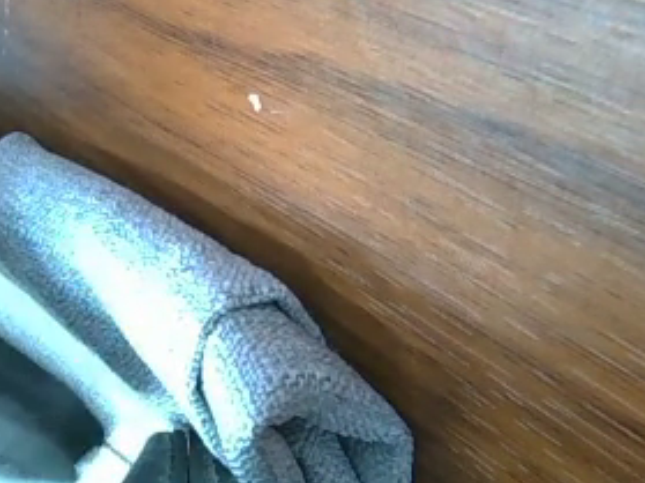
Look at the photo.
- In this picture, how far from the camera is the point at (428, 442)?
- 10.6 cm
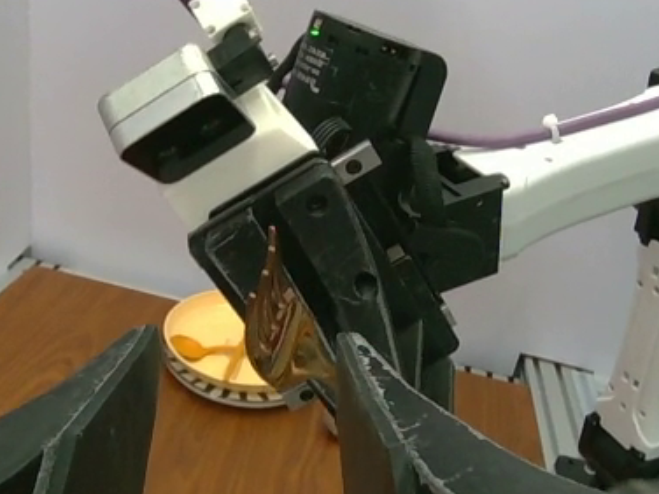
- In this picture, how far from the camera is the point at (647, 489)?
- 3.5 cm
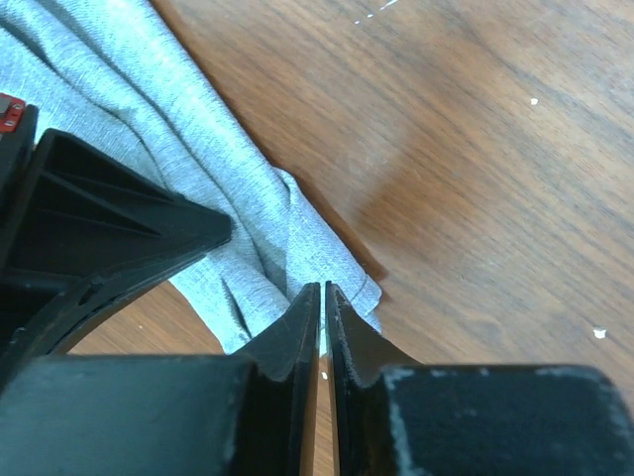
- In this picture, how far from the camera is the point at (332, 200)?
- 18.1 cm
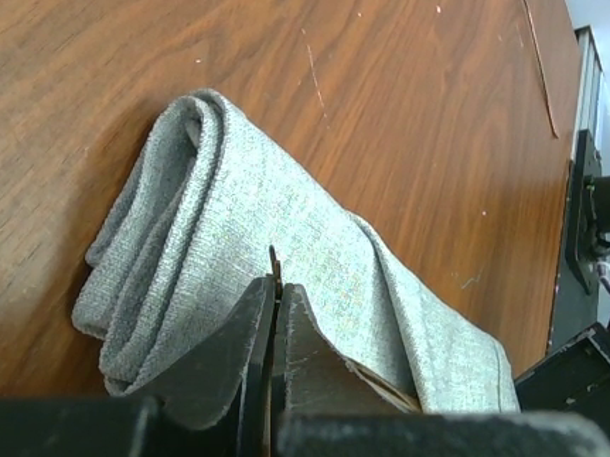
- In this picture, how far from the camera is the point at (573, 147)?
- 61.9 cm
